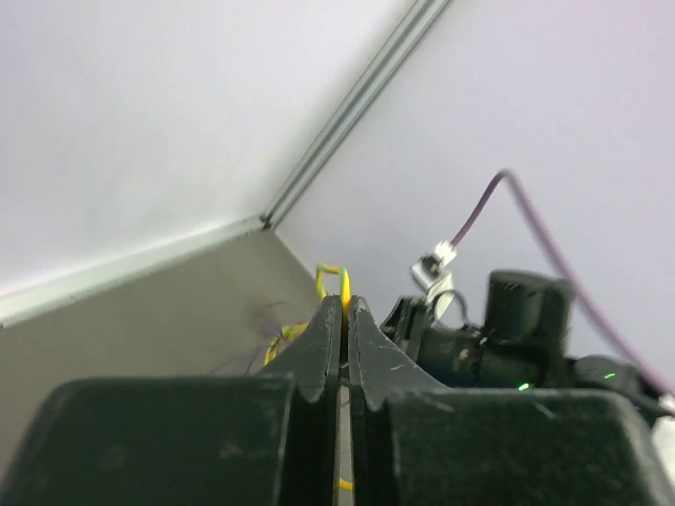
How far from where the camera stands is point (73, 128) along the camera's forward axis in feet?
1.012

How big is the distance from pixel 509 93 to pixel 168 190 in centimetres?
43.4

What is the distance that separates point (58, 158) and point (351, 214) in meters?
0.432

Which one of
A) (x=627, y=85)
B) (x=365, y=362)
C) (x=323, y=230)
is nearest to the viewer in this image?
(x=365, y=362)

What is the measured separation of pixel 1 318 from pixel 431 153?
533 mm

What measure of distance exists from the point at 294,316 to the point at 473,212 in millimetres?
298

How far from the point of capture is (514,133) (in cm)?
53.0

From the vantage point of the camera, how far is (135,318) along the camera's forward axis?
456 millimetres

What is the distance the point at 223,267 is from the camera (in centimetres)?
58.4

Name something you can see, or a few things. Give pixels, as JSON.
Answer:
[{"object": "yellow cable", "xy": [344, 290]}]

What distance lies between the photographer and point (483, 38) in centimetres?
51.5

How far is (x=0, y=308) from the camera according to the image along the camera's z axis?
0.383 meters

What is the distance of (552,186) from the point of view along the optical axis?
1.723 feet

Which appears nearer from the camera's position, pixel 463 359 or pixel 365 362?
pixel 365 362

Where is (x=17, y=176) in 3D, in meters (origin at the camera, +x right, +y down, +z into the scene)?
(-0.244, -0.058, 0.305)

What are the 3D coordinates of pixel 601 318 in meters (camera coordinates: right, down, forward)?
(0.342, 0.086, 0.539)

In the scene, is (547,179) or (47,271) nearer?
(47,271)

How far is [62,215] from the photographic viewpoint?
37.2 centimetres
